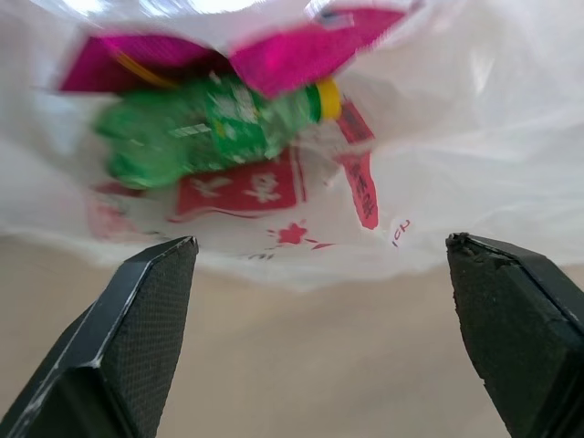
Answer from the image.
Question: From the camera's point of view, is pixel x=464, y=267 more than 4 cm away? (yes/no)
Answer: Yes

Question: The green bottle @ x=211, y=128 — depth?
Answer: 17.7 cm

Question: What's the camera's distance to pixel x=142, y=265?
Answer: 7.3 cm

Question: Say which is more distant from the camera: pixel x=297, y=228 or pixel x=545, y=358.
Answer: Pixel x=297, y=228

